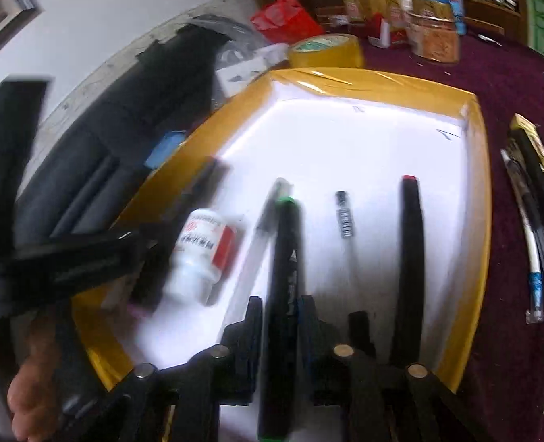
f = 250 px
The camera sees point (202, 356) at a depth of 71 mm.
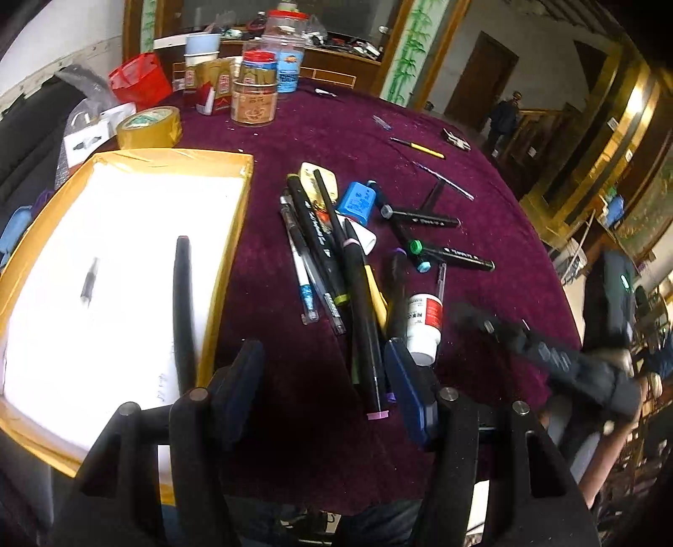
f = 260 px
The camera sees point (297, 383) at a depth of 177 mm.
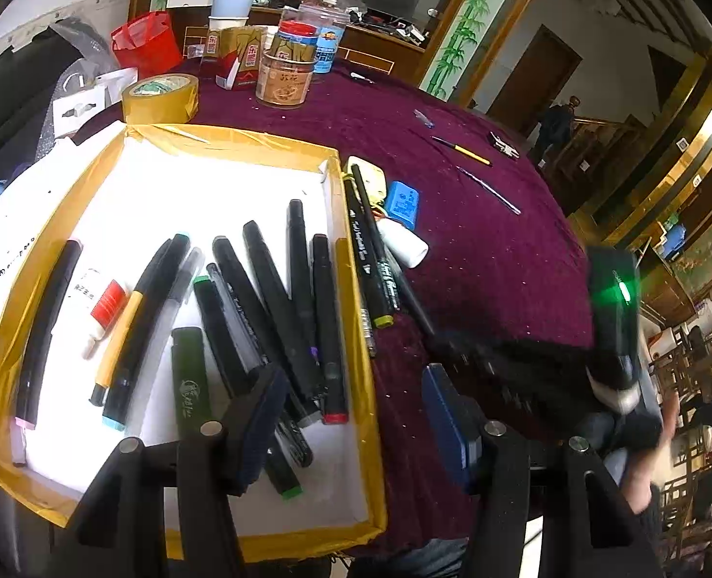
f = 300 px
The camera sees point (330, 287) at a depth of 205 mm.
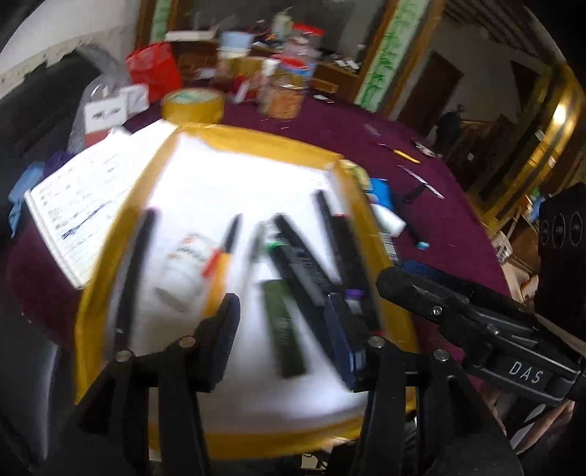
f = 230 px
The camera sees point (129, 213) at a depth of 155 mm.
